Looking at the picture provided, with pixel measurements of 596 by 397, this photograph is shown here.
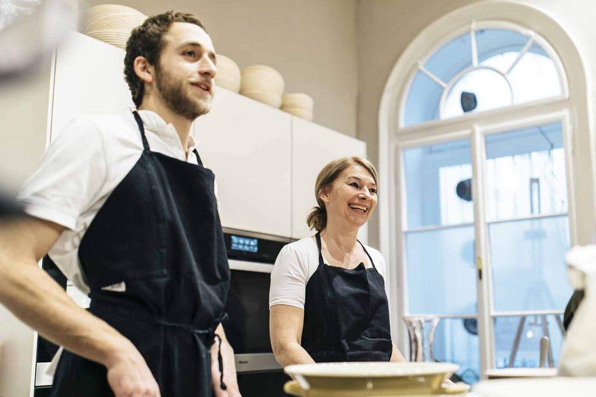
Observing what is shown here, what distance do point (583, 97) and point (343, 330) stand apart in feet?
6.96

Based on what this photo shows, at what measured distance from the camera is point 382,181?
3838 mm

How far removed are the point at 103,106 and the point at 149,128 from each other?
1.08 m

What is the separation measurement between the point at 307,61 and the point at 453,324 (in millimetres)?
1812

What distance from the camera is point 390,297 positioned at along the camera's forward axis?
3.68 meters

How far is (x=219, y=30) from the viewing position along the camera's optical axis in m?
3.19

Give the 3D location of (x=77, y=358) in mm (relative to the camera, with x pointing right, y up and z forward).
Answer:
(-369, -268, 1007)

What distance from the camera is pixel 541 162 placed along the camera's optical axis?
3281mm

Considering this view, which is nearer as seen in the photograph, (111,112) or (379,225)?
(111,112)

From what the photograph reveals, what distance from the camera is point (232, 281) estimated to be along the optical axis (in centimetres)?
254

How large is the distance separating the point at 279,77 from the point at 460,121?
3.96 ft

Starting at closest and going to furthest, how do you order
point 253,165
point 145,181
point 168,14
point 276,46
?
point 145,181, point 168,14, point 253,165, point 276,46

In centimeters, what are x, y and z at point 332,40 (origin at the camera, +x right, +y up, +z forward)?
(23, 105, 398)

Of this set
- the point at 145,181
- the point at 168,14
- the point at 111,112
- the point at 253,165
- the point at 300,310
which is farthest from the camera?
the point at 253,165

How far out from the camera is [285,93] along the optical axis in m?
3.52

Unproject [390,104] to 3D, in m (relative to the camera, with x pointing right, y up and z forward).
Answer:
(0.60, 0.61, 3.92)

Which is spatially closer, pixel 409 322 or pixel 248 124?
pixel 409 322

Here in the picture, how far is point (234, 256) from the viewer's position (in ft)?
8.39

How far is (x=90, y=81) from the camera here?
213 cm

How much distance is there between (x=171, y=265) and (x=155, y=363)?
169mm

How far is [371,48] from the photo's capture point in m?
4.08

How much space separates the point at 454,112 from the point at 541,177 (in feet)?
2.24
